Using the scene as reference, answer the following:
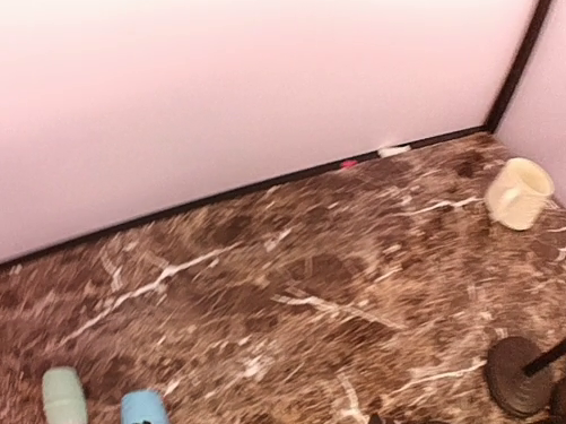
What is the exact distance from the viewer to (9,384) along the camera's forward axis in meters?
0.33

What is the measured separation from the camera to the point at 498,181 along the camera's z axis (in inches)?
23.45

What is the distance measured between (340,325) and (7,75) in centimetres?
46.3

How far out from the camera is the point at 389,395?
38.9cm

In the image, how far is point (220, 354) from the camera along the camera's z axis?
1.313ft

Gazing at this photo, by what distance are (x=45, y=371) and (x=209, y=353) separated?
19.2cm

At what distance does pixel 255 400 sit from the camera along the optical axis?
0.37 meters

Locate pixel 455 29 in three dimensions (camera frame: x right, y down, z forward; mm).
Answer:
(303, -317, 582)

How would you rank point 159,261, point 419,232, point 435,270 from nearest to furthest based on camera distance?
point 159,261 → point 435,270 → point 419,232

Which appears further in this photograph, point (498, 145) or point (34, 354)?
point (498, 145)

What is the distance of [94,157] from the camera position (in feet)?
1.42

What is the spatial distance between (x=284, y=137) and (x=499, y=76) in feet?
1.81

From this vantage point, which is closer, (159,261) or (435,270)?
(159,261)

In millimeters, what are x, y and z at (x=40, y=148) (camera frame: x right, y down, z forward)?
(-278, -77, 382)

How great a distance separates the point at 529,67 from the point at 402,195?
48.6 centimetres

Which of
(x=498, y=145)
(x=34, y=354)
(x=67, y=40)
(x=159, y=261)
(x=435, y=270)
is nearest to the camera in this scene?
(x=67, y=40)

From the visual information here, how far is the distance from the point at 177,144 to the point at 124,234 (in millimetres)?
142

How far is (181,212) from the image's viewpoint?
0.54 metres

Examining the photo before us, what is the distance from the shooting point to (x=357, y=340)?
43.2cm

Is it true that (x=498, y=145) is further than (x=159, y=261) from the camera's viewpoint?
Yes

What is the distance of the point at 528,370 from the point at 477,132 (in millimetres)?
591

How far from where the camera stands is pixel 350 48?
51.0 centimetres

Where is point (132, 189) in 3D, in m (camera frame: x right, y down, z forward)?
(-0.202, -0.032, 0.497)
